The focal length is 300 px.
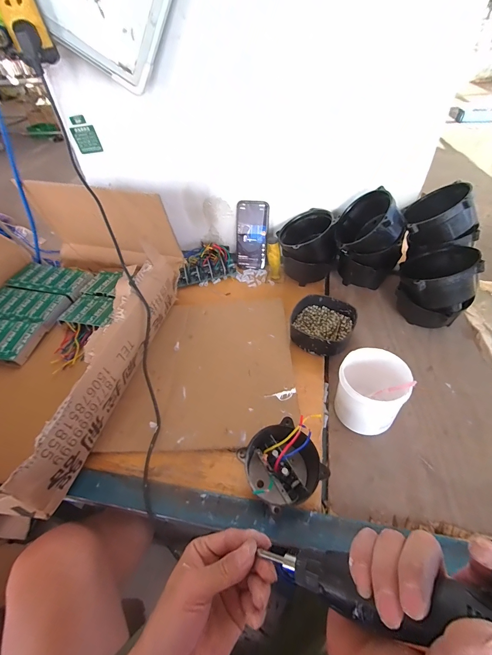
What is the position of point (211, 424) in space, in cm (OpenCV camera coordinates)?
(-5.6, 15.7, 48.2)

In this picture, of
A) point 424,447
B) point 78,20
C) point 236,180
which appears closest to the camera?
point 424,447

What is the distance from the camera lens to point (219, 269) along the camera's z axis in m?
0.77

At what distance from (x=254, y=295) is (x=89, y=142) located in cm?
53.3

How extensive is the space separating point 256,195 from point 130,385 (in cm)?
53.8

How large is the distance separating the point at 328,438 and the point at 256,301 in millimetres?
342

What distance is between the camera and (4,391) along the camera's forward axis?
0.50 m

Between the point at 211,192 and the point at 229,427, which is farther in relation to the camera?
the point at 211,192

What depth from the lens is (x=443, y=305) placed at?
1.760 feet

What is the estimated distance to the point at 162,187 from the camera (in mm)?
755

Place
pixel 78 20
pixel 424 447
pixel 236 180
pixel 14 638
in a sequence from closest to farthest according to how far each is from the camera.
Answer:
pixel 14 638
pixel 424 447
pixel 78 20
pixel 236 180

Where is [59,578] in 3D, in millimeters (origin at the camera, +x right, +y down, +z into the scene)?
(-214, 289, 345)

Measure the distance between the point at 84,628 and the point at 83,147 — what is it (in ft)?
2.88

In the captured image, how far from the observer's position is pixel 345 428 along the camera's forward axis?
0.48 metres

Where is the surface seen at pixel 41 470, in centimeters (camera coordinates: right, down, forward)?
(-25.4, 17.7, 37.1)

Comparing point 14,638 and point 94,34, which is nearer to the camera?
point 14,638

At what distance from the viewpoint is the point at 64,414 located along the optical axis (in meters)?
0.39

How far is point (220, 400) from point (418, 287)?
0.40 m

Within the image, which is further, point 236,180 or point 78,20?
point 236,180

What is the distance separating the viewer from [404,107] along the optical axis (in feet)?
2.02

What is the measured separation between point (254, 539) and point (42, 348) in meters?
0.51

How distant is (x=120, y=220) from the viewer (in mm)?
630

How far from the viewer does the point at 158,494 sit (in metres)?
0.42
